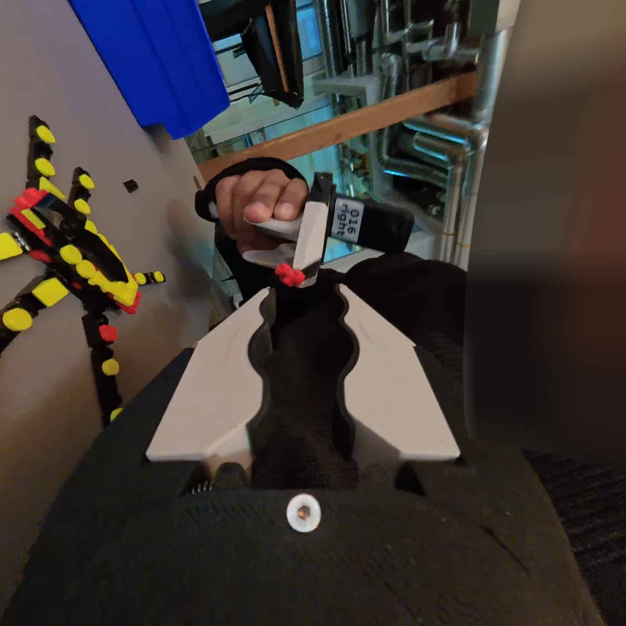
Question: From this vantage point, how far off is the grey table at pixel (12, 70)?
Answer: Approximately 0.15 meters.

Question: Let me check the distance from point (410, 162) to the grey table at pixel (12, 70).
Answer: Approximately 4.03 meters.

Question: How far back from the lens is point (302, 446)?
Answer: Approximately 0.20 meters.

Question: Check which of point (387, 24) and point (203, 224) is farther from the camera.
Answer: Point (387, 24).

